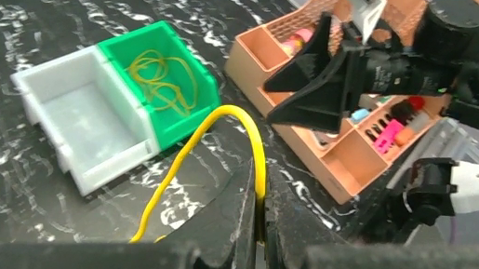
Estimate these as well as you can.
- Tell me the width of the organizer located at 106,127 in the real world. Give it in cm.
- Maybe 24.1 centimetres.
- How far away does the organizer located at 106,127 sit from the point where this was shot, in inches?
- 24.2 inches.
